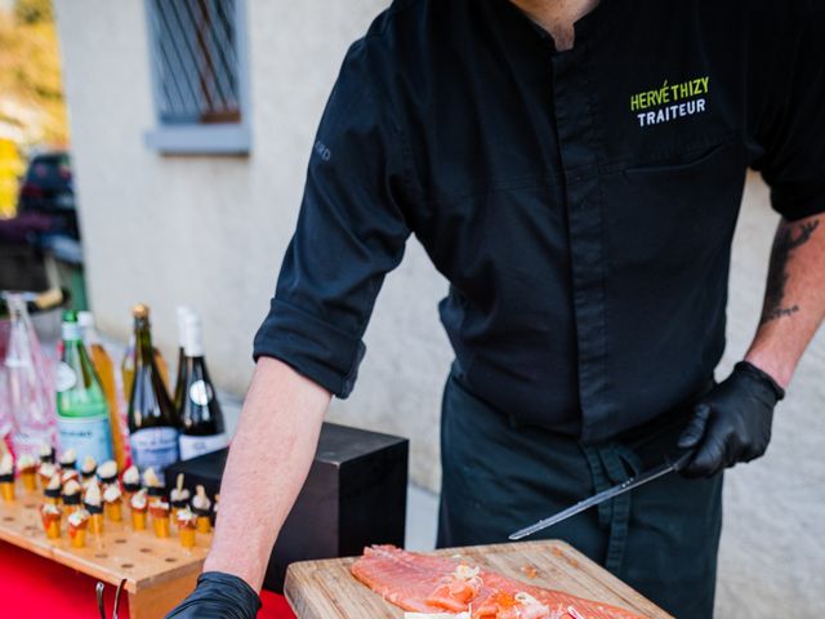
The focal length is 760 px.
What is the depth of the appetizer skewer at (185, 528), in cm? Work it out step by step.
Edge pixels: (185, 507), (188, 549)
Real size ≈ 7.4 cm
Size in pixels = sqrt((188 - 185)^2 + (549 - 507)^2) = 42 px
Distance = focal length * real size / size in pixels = 760 * 7.4 / 42 = 133.9 cm
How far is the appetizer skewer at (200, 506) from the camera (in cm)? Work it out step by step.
Edge pixels: (200, 485), (202, 533)
Real size ≈ 9.0 cm
Size in pixels = sqrt((202 - 200)^2 + (533 - 485)^2) = 48 px
Distance = focal length * real size / size in pixels = 760 * 9.0 / 48 = 142.5 cm
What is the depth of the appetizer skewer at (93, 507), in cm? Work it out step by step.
Edge pixels: (91, 480), (96, 535)
Real size ≈ 10.2 cm
Size in pixels = sqrt((96 - 91)^2 + (535 - 480)^2) = 55 px
Distance = focal length * real size / size in pixels = 760 * 10.2 / 55 = 140.9 cm
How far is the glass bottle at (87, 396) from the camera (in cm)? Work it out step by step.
Edge pixels: (67, 309), (82, 465)
Real size ≈ 38.0 cm
Size in pixels = sqrt((82 - 67)^2 + (465 - 309)^2) = 157 px
Distance = focal length * real size / size in pixels = 760 * 38.0 / 157 = 183.9 cm
